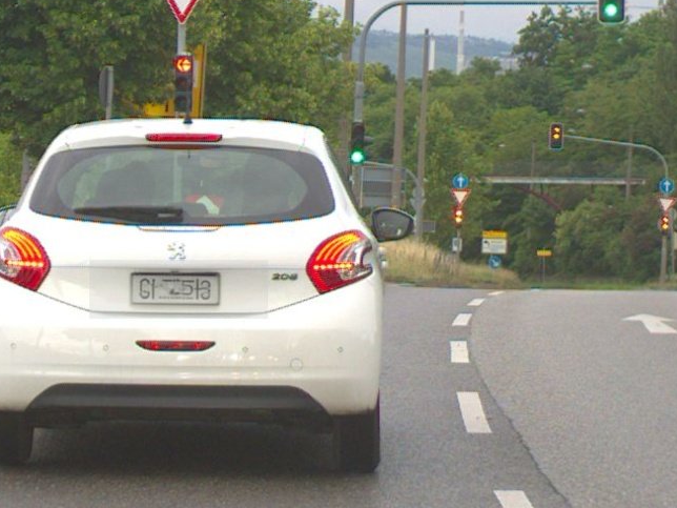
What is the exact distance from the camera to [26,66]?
6237 cm

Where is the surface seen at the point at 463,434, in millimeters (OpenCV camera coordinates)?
(579, 835, 16885)

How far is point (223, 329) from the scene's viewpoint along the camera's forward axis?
13.9 metres

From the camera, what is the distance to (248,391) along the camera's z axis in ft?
45.5

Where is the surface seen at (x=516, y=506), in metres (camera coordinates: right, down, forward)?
(0.68, 0.95, 13.74)

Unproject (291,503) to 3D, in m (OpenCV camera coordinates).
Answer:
(-0.18, 0.93, 13.64)

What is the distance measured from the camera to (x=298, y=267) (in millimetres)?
13981

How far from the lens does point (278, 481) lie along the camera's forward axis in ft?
46.9

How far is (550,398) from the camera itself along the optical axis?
19.6 metres

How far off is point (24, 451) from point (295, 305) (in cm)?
124

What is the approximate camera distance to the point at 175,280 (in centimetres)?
1390

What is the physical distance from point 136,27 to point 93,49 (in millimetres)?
849

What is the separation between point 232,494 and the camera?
13777 mm

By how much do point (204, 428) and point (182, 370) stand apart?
755 mm

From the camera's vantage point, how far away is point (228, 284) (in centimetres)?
1392
